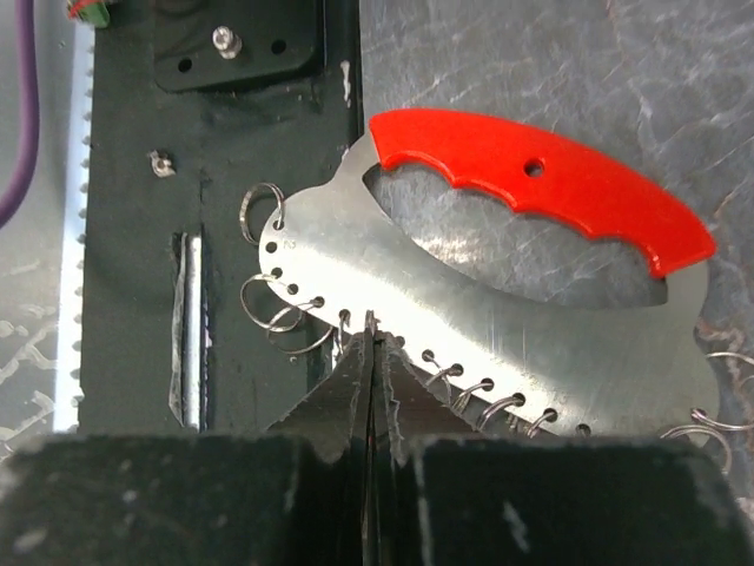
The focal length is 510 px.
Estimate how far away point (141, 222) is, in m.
0.201
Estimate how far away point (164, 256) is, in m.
0.197
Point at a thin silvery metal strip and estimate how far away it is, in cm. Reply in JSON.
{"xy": [608, 366], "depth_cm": 15.3}
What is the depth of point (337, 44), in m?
0.197
